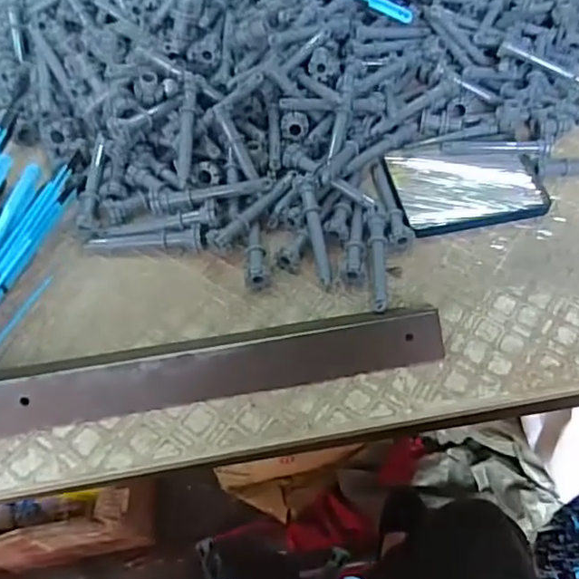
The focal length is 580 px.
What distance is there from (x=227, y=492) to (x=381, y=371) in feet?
2.576

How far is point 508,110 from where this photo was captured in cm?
50.5

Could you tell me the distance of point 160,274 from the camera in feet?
1.495

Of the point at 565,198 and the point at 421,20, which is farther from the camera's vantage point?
the point at 421,20

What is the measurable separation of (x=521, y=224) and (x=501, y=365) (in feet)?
0.451

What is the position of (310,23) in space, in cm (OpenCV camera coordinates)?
(2.2, -24.8, 54.2)

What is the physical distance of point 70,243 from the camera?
483 millimetres

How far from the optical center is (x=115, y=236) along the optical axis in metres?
0.485

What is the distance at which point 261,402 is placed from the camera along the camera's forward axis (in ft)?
1.305

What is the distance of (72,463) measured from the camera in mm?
388

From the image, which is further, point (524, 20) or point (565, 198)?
point (524, 20)

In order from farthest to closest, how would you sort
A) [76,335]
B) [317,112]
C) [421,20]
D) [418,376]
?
[421,20], [317,112], [76,335], [418,376]

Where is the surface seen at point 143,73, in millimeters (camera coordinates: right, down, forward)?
(-117, -178, 496)

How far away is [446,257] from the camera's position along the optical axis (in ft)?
1.499

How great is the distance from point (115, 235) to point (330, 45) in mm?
279

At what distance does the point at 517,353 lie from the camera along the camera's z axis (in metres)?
0.404

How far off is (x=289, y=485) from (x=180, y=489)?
0.657 ft

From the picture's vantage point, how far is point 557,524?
908 millimetres

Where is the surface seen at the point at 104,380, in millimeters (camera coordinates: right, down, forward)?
(-119, 60, 397)

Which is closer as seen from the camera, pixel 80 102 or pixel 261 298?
pixel 261 298

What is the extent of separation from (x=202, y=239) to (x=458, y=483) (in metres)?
0.739

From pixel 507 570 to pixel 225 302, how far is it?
0.365 metres

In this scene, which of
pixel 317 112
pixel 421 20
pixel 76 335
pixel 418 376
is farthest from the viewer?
pixel 421 20
